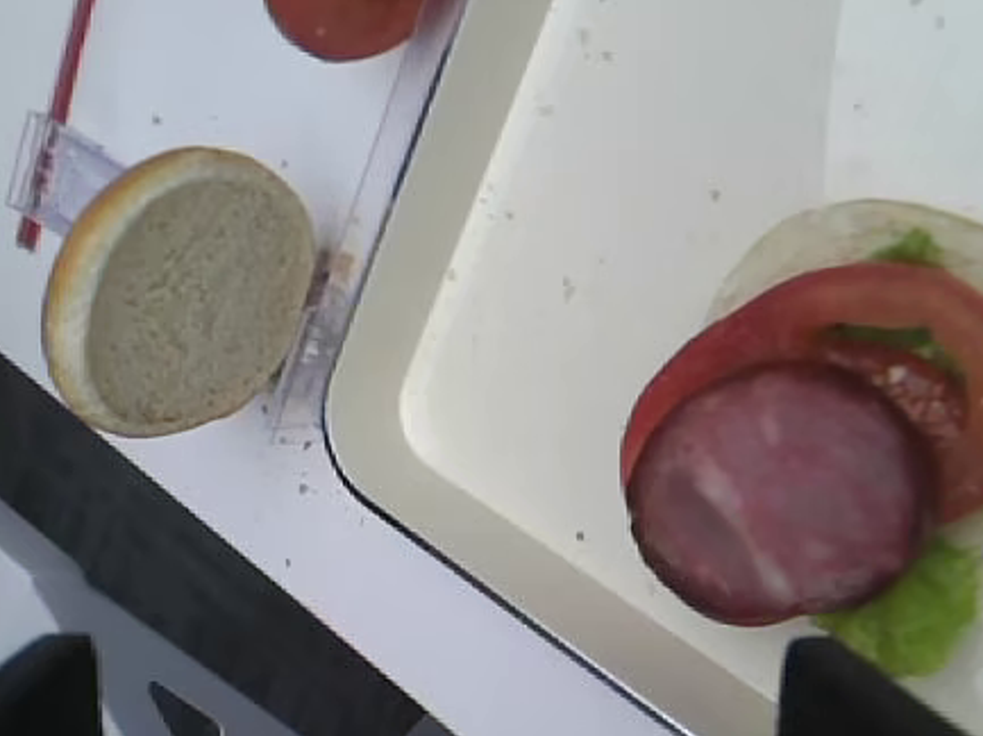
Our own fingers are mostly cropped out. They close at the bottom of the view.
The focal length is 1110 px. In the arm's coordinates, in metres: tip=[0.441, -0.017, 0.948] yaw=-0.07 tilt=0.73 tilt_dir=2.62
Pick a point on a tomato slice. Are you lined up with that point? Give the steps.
Tomato slice: pixel (947, 371)
Going straight down, the gripper lands at: (844, 542)
Error right in the image ≈ 0.013 m
Error up in the image ≈ 0.034 m
Image right, in the arm's axes = (cos(yaw), sin(yaw)) = (cos(-0.07), sin(-0.07)) = (0.998, -0.070)
Image up, in the arm's axes = (-sin(yaw), cos(yaw)) = (0.070, 0.998)
Move = error right · image right + error up · image up = 0.013 · (0.998, -0.070) + 0.034 · (0.070, 0.998) = (0.015, 0.033) m
Target = tip + move = (0.441, -0.017) + (0.015, 0.033) = (0.456, 0.016) m
Length of the move = √(0.015² + 0.033²) = 0.036 m
Lined up (within 0.02 m)? 0.036 ≥ 0.02, so no
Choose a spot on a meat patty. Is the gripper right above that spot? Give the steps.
Meat patty: pixel (777, 491)
Going straight down, the gripper lands at: (844, 542)
Error right in the image ≈ -0.014 m
Error up in the image ≈ 0.009 m
Image right, in the arm's axes = (cos(yaw), sin(yaw)) = (cos(-0.07), sin(-0.07)) = (0.998, -0.070)
Image up, in the arm's axes = (-sin(yaw), cos(yaw)) = (0.070, 0.998)
Move = error right · image right + error up · image up = -0.014 · (0.998, -0.070) + 0.009 · (0.070, 0.998) = (-0.013, 0.010) m
Target = tip + move = (0.441, -0.017) + (-0.013, 0.010) = (0.428, -0.007) m
Length of the move = √((-0.013)² + 0.010²) = 0.016 m
Lined up (within 0.02 m)? 0.016 < 0.02, so yes
